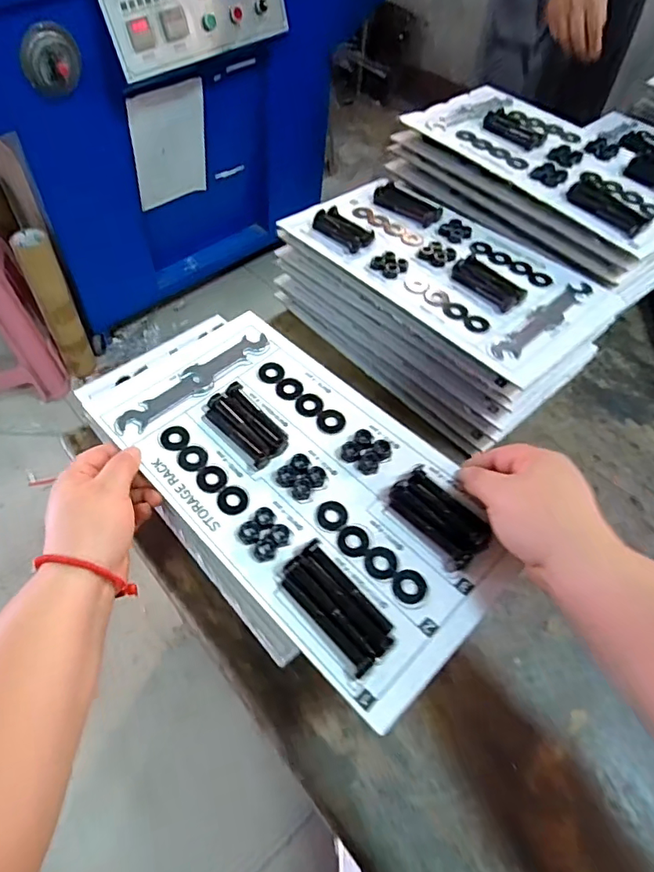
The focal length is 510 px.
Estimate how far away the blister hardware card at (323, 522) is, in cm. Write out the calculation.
Edges: (181, 333), (442, 667)
Physical size ~ 34.5 cm
Apparent size = sqrt((442 - 181)**2 + (667 - 333)**2) = 424 px
Distance from the camera = focal length * physical size / apparent size = 510 * 34.5 / 424 = 41.5 cm
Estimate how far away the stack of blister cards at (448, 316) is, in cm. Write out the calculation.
Edges: (311, 206), (550, 398)
Physical size ~ 36.3 cm
Apparent size = sqrt((550 - 311)**2 + (398 - 206)**2) = 307 px
Distance from the camera = focal length * physical size / apparent size = 510 * 36.3 / 307 = 60.3 cm
